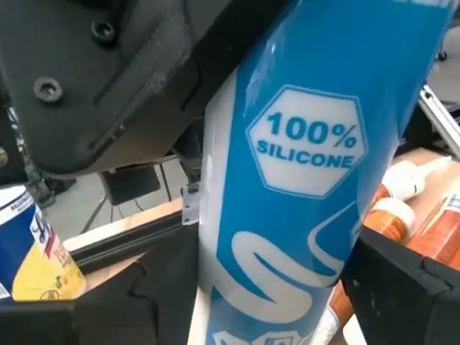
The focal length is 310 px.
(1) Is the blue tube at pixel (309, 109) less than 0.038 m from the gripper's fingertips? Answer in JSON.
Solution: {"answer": false}
